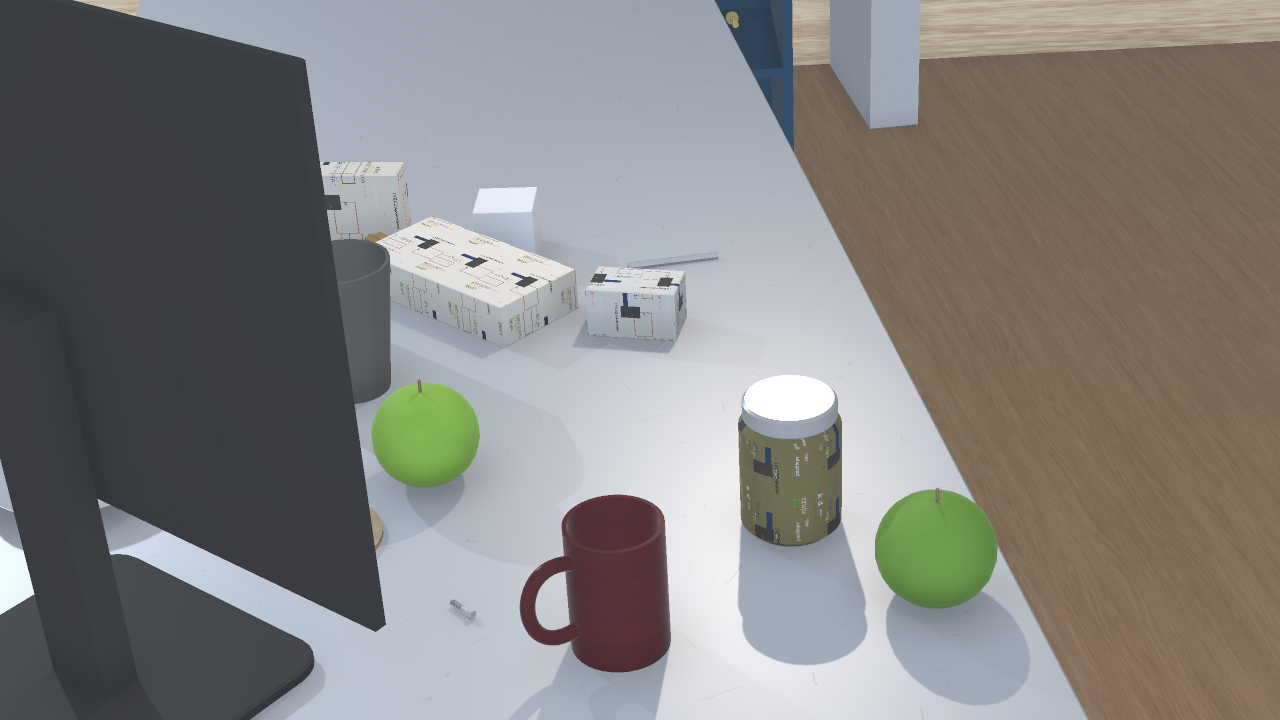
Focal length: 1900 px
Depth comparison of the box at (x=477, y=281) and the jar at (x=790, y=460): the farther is the box.
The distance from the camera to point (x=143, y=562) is 1.34 m.
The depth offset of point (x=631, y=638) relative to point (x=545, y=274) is -0.43 m.
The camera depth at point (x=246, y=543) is 1.07 m.
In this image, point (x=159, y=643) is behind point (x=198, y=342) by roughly 0.24 m.
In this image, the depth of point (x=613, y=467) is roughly 1.43 m.
